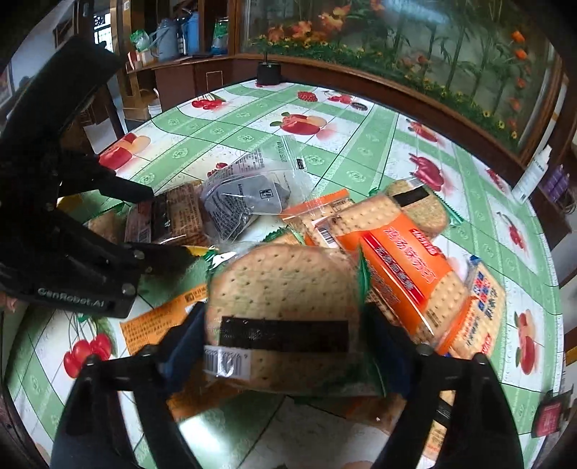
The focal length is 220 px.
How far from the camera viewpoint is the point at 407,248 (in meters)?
0.129

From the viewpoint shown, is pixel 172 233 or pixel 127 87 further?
pixel 127 87

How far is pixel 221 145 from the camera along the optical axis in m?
0.251

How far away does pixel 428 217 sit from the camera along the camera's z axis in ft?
0.600

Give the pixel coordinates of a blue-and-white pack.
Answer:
(483, 307)

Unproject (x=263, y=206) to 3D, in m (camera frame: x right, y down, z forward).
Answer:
(-0.016, -0.026, 0.154)

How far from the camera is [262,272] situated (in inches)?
4.26

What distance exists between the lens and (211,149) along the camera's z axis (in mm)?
245

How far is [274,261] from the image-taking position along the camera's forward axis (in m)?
0.111

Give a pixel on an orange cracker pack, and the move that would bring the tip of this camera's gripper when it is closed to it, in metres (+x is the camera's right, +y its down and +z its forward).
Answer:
(396, 260), offset (0.066, -0.027, -0.007)

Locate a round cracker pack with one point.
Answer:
(281, 288)

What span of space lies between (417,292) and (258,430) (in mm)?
124

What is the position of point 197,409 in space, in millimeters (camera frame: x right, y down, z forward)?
(-47, 88, 87)

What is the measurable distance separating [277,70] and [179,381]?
56.9 cm

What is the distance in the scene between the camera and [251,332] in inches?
3.67

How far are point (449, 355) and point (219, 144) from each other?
0.320m

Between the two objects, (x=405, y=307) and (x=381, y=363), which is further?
(x=405, y=307)

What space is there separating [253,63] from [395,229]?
4.265 feet

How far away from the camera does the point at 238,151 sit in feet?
0.802

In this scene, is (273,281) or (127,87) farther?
(127,87)
